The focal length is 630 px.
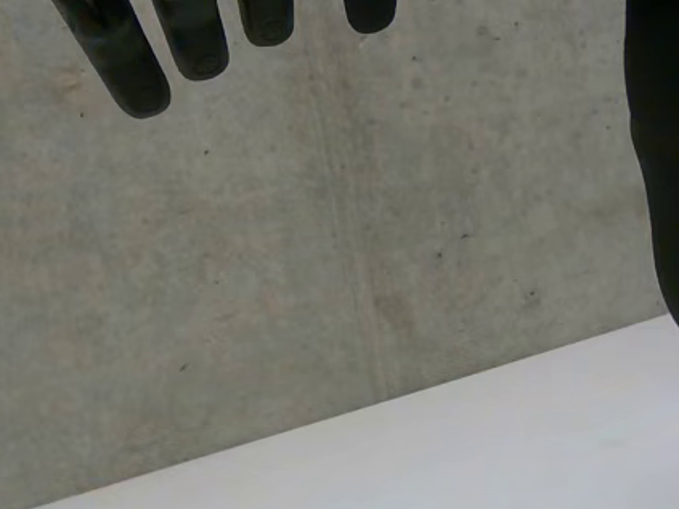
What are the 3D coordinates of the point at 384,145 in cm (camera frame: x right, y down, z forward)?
(5.2, -12.4, 71.6)

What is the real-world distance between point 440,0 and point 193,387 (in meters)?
0.515

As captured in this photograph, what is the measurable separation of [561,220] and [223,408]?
1.519 ft

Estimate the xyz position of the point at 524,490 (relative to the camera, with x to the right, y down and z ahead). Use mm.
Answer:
(144, 185, 483)

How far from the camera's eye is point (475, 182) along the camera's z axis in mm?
746

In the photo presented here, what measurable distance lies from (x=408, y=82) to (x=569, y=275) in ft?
1.042

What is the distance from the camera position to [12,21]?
62.0cm

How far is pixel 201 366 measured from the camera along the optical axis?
2.262 feet

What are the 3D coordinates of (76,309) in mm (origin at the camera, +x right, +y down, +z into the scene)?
(-265, 55, 656)

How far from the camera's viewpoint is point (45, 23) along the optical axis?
627 millimetres

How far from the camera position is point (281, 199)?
69.5cm

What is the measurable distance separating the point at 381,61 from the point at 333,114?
8.3cm

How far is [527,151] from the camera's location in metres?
0.759

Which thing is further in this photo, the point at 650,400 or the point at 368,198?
the point at 368,198

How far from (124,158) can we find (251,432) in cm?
32.3

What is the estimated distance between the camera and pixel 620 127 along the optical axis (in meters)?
0.788

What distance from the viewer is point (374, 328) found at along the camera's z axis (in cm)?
73.2

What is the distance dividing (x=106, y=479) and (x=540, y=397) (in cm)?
46.1

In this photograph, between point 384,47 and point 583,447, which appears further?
point 384,47

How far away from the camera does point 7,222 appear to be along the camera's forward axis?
0.635 meters
